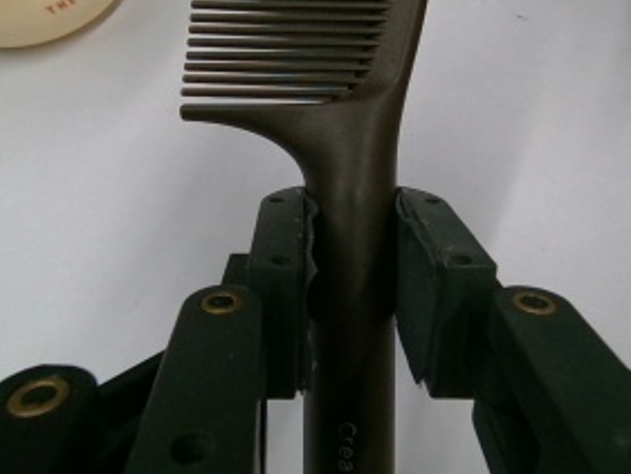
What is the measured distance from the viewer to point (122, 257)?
174 millimetres

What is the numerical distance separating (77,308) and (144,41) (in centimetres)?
12.2

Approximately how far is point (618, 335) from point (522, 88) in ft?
0.344

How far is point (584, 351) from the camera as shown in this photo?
0.062 meters

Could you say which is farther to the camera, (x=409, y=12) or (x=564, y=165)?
(x=564, y=165)

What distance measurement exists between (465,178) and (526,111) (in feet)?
0.141

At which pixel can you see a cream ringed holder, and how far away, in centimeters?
(10,3), 18.8 centimeters

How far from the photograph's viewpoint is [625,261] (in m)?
0.172

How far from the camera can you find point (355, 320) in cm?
9.3

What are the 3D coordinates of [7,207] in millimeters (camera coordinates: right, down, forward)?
(-116, -11, 183)

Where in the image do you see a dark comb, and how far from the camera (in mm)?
(335,84), 90 mm

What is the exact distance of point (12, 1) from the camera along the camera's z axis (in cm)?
18.8

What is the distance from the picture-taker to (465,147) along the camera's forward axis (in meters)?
0.192

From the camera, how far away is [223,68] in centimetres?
9.2

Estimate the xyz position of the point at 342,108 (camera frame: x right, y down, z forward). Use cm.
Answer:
(0.5, -2.4, 9.0)

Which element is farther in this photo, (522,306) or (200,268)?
(200,268)

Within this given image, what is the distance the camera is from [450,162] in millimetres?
189

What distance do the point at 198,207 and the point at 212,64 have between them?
96 mm

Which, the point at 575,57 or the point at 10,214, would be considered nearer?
the point at 10,214
